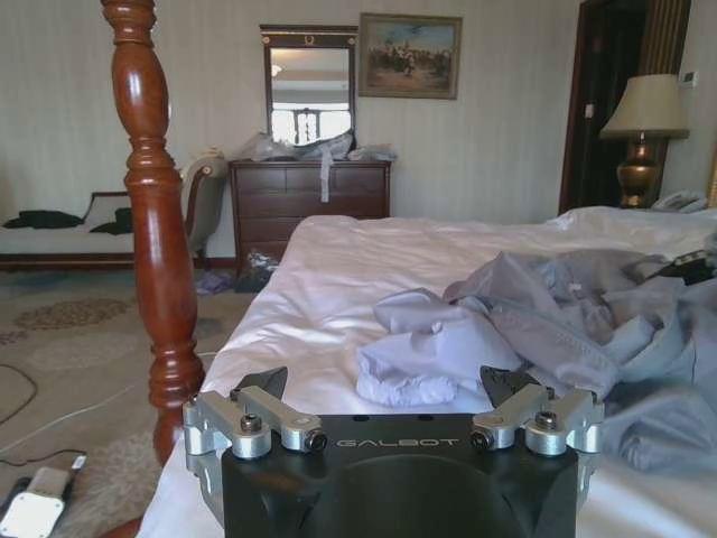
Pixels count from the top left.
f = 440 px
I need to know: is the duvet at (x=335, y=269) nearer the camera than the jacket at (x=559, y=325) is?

no

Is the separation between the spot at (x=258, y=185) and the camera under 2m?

no

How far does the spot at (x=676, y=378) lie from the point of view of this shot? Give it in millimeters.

The spot at (x=676, y=378) has a depth from the camera of 369mm.

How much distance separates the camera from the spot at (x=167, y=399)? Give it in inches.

The spot at (x=167, y=399) sits 30.4in from the camera.

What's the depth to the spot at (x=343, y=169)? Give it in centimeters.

In camera coordinates, the spot at (x=343, y=169) has a depth of 324.8cm.

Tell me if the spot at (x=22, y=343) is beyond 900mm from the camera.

yes

